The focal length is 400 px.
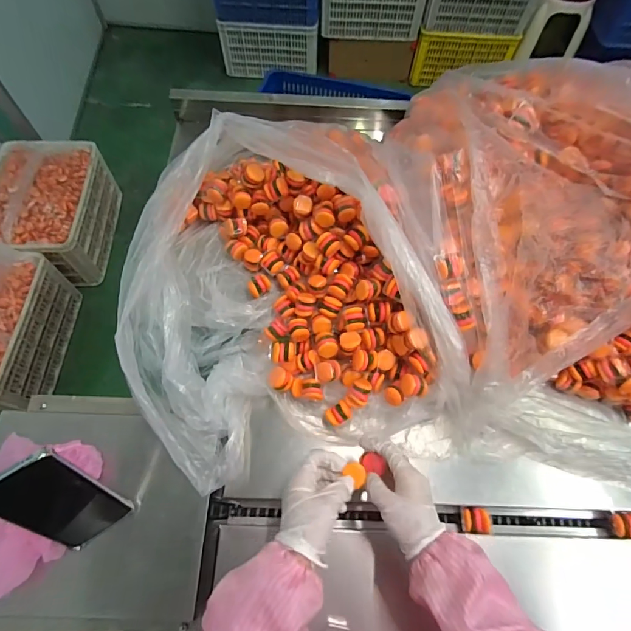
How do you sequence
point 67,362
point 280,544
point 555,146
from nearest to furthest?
point 280,544, point 555,146, point 67,362

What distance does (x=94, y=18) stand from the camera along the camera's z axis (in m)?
2.01

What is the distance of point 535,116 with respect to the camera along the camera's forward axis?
0.60 meters

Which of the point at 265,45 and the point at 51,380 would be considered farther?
the point at 265,45

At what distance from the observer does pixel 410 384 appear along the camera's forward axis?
21.20 inches

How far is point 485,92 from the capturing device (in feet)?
2.05

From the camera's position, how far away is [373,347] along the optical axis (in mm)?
569

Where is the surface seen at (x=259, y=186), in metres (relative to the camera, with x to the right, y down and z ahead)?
(-0.085, -0.196, 0.605)

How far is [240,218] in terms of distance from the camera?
0.63m

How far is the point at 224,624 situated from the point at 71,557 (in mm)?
242

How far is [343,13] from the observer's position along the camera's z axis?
180.7 cm

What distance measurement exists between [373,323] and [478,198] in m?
0.22

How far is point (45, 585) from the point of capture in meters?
0.46

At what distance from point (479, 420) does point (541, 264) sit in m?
0.22

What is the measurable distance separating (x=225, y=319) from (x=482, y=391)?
0.38m

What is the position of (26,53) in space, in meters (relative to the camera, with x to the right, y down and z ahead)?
(-1.115, -1.012, 1.531)

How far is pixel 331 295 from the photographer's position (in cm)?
58.7

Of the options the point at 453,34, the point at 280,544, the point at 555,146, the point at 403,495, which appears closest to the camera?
the point at 280,544

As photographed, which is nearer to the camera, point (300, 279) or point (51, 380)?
point (300, 279)

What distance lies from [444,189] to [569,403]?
0.38 metres

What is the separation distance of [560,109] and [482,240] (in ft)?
0.95

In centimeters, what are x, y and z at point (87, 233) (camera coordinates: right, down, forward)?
(-81.6, -29.4, 141.8)
